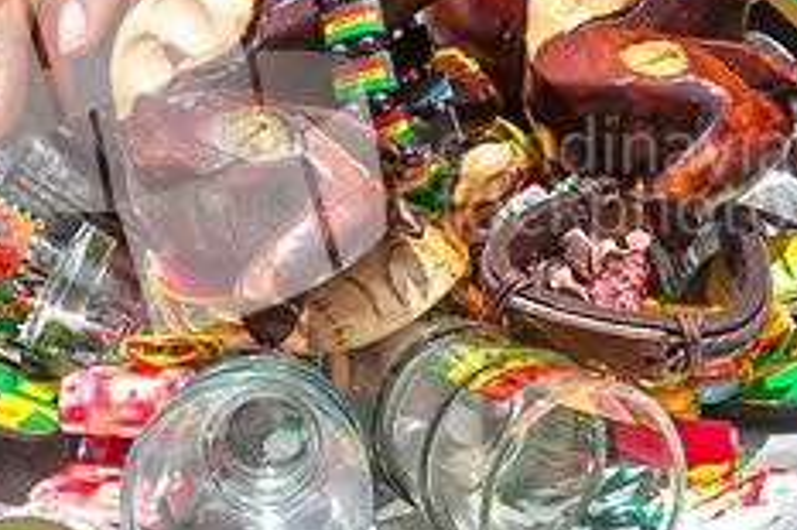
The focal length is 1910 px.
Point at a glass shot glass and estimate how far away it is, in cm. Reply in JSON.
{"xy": [531, 470], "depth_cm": 50.5}
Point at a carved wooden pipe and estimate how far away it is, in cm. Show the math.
Position in the image: (661, 107)
Endpoints: (531, 90), (788, 124)
Size in the image = sqrt((788 - 531)^2 + (124 - 90)^2) = 259 px
Physical size: about 6.7 cm
Distance from the camera = focal length * physical size / size in the image = 1910 * 6.7 / 259 = 49.4 cm
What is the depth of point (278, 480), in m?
0.511
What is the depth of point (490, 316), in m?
0.497
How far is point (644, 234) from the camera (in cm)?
50.3
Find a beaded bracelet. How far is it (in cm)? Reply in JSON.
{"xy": [381, 66], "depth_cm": 50.5}
